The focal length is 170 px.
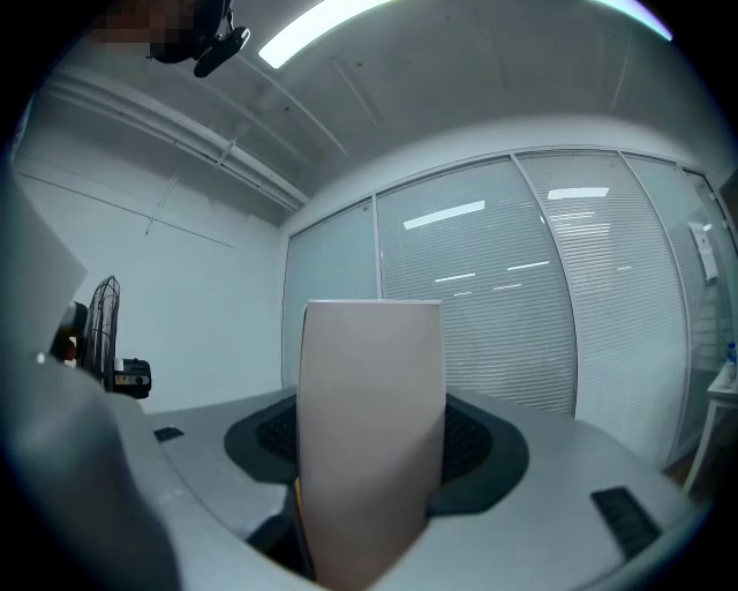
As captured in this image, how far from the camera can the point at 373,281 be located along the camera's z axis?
1.193 m

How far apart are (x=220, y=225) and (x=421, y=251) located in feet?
6.275

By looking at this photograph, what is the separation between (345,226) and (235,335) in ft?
4.617

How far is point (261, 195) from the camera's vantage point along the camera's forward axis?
1.815 metres

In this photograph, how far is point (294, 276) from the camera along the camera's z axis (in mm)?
1643

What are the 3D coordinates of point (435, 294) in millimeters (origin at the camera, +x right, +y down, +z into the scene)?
(372, -6, 966)

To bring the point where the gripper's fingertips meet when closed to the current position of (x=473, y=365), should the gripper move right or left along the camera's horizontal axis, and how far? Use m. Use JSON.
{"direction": "right", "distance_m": 0.543}

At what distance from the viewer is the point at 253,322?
1526mm

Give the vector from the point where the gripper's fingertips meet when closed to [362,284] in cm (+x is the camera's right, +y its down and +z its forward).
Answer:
(-4.9, -13.5, 112.4)

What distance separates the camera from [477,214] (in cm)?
90.3

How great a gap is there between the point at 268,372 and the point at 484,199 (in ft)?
7.586

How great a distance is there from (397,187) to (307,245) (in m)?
0.992

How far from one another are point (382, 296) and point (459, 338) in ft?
1.748

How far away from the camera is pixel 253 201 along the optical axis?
67.64 inches

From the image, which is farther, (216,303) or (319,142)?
(319,142)

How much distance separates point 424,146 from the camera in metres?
1.171

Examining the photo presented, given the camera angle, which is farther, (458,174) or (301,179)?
(301,179)

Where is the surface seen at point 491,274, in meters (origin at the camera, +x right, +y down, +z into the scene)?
(0.653, -0.118, 0.826)

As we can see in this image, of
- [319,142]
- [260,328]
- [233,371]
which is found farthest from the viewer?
[319,142]

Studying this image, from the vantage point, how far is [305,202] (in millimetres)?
1763

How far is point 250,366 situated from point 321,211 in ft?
5.460

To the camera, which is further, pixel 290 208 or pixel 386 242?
pixel 290 208

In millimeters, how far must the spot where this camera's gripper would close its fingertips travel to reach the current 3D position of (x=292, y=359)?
1634

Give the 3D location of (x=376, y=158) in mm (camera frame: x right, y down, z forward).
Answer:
(56, -1304, 1404)

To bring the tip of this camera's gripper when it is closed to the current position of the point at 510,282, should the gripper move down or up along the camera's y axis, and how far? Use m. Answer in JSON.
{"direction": "up", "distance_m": 0.126}

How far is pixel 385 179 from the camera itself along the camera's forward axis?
1.296m

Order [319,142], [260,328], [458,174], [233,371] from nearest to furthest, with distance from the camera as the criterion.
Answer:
[458,174]
[233,371]
[260,328]
[319,142]
